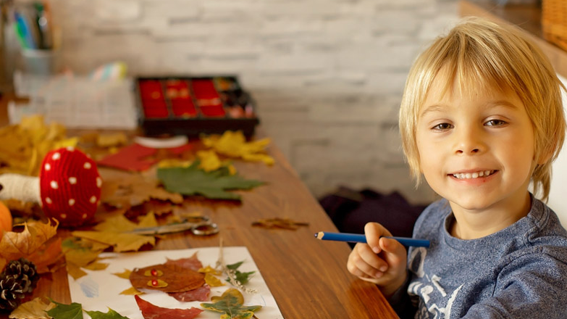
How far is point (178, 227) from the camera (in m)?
1.168
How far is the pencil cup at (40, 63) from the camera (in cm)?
192.4
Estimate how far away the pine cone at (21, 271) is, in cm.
95.0
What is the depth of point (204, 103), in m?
1.709
